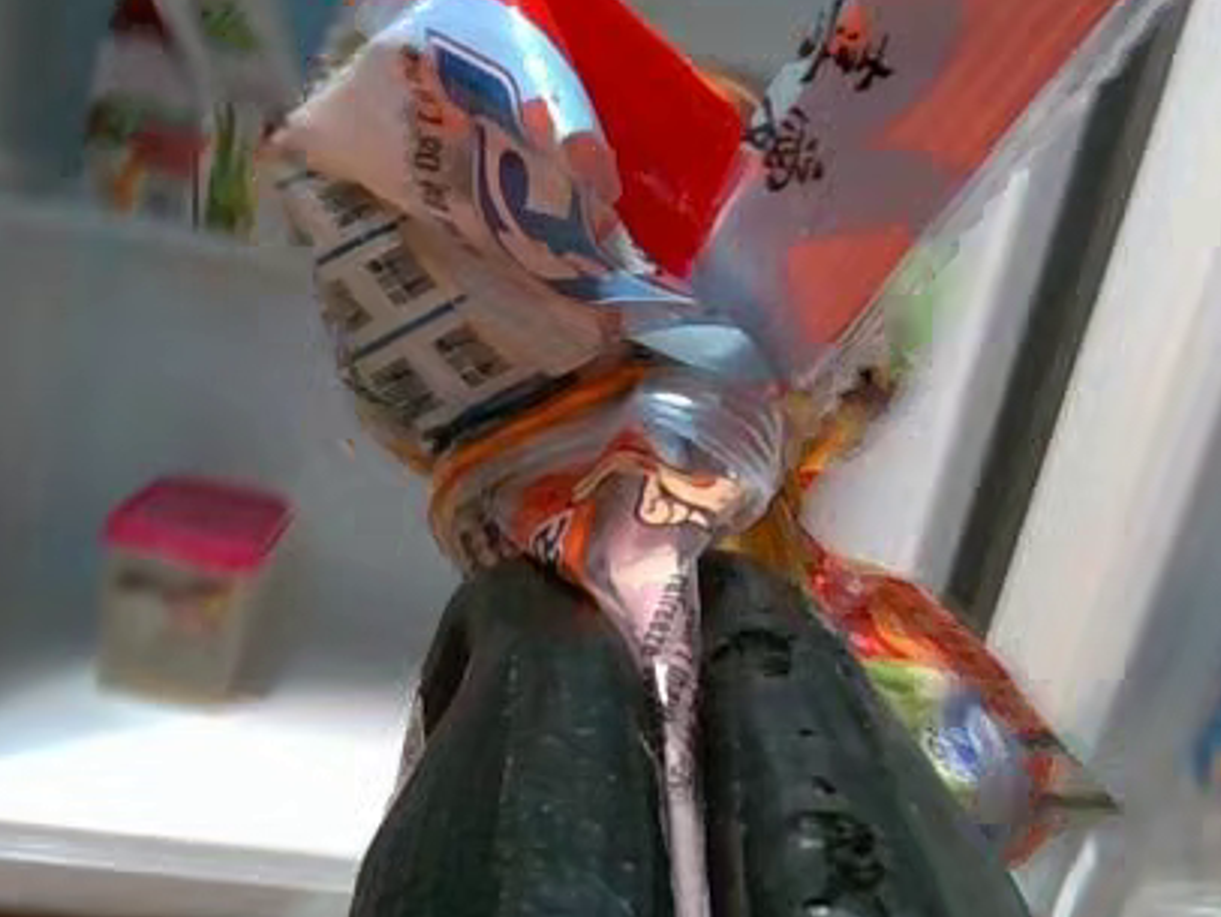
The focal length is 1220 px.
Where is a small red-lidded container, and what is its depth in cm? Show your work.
Pixel: (190, 545)
Edge pixels: (154, 697), (208, 478)
Size in pixels = √((208 − 154)² + (697 − 478)²) = 226 px
Real size ≈ 9.2 cm
Distance from the camera = focal length × real size ÷ size in pixels = 1220 × 9.2 ÷ 226 = 49.7 cm
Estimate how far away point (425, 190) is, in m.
0.10
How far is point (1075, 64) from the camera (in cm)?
8.8
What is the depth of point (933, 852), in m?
0.06
